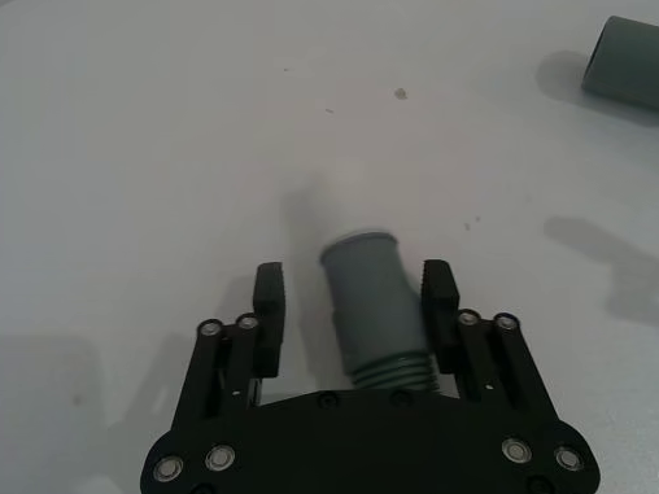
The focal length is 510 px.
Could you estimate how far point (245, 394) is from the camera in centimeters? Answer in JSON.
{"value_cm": 11.9}
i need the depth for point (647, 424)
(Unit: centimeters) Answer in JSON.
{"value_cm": 13.8}
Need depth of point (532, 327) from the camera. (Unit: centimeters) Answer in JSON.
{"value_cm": 14.9}
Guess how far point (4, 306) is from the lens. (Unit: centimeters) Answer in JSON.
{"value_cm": 14.5}
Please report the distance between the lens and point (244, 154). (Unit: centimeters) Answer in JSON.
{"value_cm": 16.7}
